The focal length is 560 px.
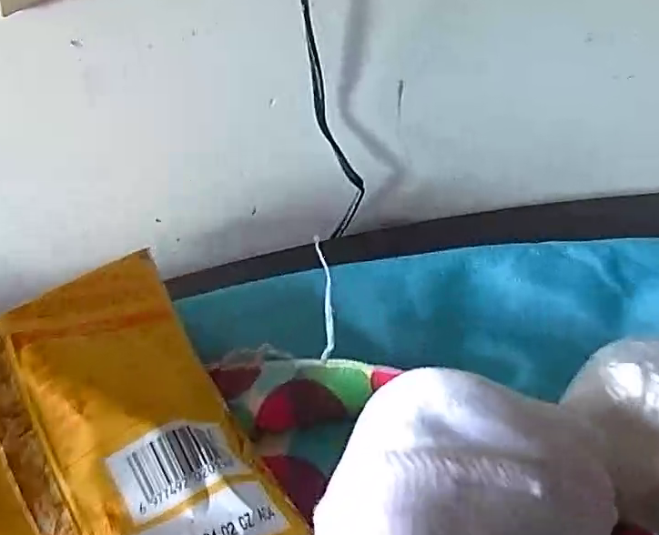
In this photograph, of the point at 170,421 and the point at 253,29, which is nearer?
the point at 170,421

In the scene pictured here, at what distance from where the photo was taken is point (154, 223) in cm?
20.7

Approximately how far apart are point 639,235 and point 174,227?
17.7cm

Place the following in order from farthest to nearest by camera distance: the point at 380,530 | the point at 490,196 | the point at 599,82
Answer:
the point at 490,196 > the point at 599,82 > the point at 380,530

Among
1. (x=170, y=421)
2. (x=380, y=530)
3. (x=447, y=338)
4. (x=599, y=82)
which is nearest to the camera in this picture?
(x=380, y=530)

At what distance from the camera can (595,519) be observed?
84 millimetres

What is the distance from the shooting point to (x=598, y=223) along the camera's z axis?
0.659 ft

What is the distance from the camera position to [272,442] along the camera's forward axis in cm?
15.0

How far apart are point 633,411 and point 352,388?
7.3cm

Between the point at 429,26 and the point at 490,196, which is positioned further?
the point at 490,196

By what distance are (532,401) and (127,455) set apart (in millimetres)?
95

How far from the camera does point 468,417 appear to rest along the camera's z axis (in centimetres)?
9.4

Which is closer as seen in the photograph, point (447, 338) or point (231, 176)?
point (447, 338)

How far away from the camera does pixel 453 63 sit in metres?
0.178

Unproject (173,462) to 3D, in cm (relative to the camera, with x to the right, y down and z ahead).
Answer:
(-3.9, 4.4, 12.5)

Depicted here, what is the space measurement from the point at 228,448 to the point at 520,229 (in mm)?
134

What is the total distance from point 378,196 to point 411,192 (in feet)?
0.042

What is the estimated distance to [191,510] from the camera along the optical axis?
0.118 meters

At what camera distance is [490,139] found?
0.199m

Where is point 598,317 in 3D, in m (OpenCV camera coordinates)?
(0.083, 0.014, 0.160)

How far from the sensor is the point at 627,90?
0.186 metres

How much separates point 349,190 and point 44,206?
117mm

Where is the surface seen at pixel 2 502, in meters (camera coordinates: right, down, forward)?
(-0.090, 0.053, 0.120)
